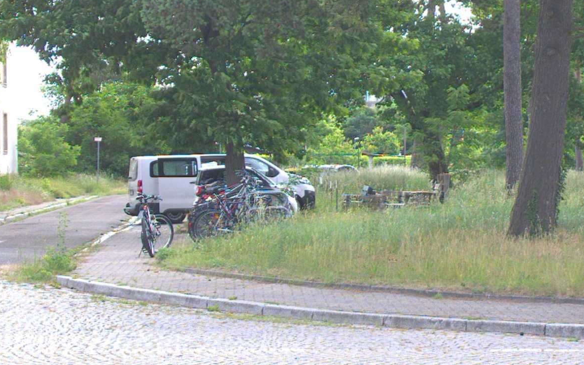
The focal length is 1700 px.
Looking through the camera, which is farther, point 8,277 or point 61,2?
point 61,2

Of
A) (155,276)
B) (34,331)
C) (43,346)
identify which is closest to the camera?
(43,346)

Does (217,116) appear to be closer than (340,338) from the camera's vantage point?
No

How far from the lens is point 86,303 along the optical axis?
19528mm

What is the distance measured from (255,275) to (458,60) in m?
38.3

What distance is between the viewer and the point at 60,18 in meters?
36.3

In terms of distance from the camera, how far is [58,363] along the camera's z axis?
13.0 m

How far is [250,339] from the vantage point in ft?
49.7

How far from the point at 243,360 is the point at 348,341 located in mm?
1993

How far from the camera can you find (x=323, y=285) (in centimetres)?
2015

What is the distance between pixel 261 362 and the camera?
13.0 metres

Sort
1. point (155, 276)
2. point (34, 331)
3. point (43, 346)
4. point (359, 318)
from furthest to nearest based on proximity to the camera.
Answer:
point (155, 276) > point (359, 318) > point (34, 331) > point (43, 346)

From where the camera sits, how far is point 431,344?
47.5ft

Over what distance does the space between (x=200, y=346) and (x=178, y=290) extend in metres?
5.74

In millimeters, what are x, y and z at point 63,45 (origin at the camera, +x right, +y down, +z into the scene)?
(-4849, -2901, 36350)

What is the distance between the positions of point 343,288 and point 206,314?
2266 millimetres

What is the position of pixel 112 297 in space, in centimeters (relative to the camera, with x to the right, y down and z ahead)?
(-214, 136, 2034)

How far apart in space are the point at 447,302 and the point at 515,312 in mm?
1242

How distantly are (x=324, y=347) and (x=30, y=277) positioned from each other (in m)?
10.4

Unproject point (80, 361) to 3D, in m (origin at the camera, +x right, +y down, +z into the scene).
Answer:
(-1.63, 1.37, 13.16)

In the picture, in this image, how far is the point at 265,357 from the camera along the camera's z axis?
13392mm

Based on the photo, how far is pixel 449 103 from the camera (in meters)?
60.4

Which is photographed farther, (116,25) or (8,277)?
(116,25)
